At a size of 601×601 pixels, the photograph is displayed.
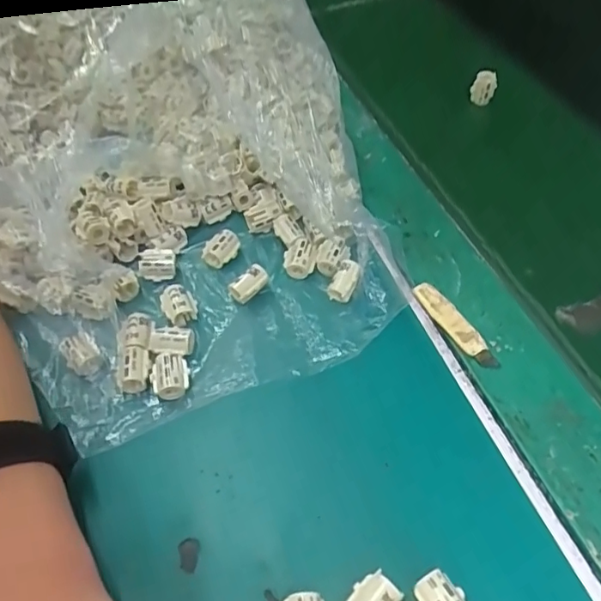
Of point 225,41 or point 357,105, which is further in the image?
point 357,105

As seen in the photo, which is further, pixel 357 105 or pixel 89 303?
pixel 357 105

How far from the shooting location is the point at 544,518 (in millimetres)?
248

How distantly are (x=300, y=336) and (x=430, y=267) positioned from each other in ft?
0.29

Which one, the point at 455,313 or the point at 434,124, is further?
the point at 434,124

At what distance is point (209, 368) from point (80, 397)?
68 millimetres

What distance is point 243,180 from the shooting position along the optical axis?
1.177ft

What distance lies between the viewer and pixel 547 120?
1.495 ft

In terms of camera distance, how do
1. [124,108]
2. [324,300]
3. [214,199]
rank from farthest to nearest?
[124,108]
[214,199]
[324,300]

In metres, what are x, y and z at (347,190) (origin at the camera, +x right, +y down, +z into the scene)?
(0.029, -0.068, 0.345)

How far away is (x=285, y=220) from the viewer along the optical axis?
0.34m

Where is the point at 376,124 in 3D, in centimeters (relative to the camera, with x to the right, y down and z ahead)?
(5.6, -12.9, 41.1)

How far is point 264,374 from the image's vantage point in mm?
285

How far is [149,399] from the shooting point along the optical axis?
29.2cm

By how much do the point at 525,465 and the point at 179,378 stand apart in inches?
6.84

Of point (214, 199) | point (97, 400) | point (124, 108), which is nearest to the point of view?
point (97, 400)

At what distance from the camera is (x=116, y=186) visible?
13.73 inches

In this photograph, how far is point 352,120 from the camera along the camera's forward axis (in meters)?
0.41

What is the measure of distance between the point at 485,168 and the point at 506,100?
6.1cm

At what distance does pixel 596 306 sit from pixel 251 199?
21.4 cm

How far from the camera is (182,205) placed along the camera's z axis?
34.2 centimetres

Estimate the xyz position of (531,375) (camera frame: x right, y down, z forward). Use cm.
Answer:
(11.8, 3.8, 28.6)

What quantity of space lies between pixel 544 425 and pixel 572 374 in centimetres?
3.4
